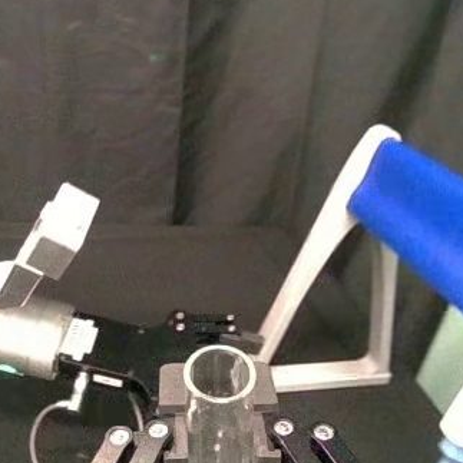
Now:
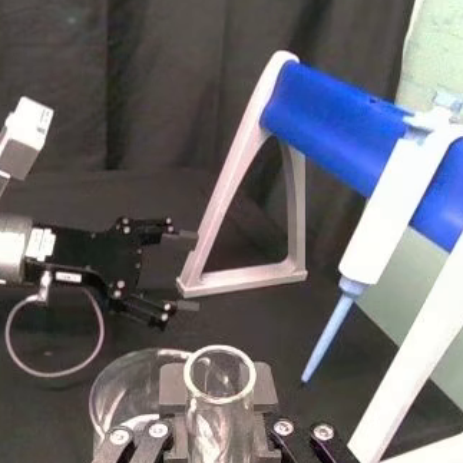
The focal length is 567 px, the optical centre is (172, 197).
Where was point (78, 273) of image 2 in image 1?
[118, 378]
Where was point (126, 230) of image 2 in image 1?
[180, 327]
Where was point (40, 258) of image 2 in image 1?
[77, 356]
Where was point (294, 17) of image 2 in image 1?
[393, 72]
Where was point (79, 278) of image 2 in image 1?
[120, 383]
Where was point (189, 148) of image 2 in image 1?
[265, 207]
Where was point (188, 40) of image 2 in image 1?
[271, 93]
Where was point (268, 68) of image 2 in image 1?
[362, 144]
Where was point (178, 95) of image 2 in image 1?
[256, 150]
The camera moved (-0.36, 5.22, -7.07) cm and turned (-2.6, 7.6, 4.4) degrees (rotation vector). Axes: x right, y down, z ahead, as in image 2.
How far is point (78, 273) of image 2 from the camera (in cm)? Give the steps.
In image 1: (118, 378)
Lens distortion: small
Corrected for the turn = (118, 378) rotated by (2.6, -7.6, -4.4) degrees = (55, 360)
Disparity in y = 360 − 273 = 87 px
Pixels from centre = 360 − 197 = 163 px
Depth = (focal length × move down − pixels from centre × move ahead) / disparity = (567 × 5.22 − 163 × (-7.07)) / 87 = (2959.74 − (-1152.41)) / 87 = 4112.15 / 87 = 47.3 cm
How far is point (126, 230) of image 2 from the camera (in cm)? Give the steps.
In image 1: (180, 327)
Lens distortion: small
Corrected for the turn = (180, 327) rotated by (2.6, -7.6, -4.4) degrees = (114, 303)
Disparity in y = 303 − 230 = 73 px
Pixels from centre = 303 − 197 = 106 px
Depth = (focal length × move down − pixels from centre × move ahead) / disparity = (567 × 5.22 − 106 × (-7.07)) / 73 = (2959.74 − (-749.42)) / 73 = 3709.16 / 73 = 50.8 cm
